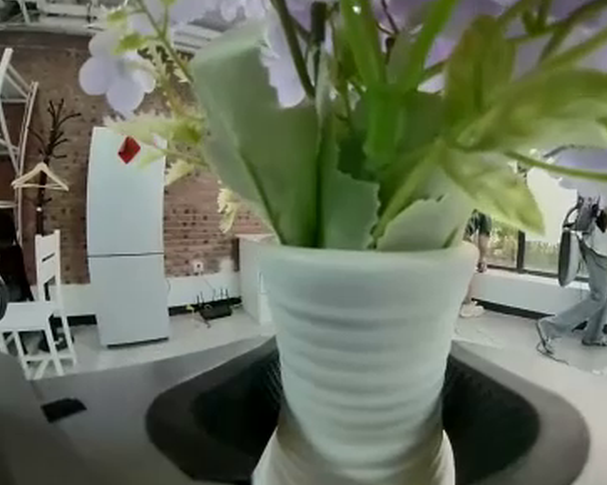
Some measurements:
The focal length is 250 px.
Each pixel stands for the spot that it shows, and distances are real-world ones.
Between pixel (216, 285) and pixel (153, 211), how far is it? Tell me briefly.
They're about 1.1 metres apart.
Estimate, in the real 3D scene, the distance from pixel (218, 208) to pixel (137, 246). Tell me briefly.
Roughly 0.9 metres.
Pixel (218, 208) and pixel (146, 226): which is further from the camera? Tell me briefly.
Pixel (218, 208) is the more distant one.
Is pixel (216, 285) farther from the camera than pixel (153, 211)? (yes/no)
yes
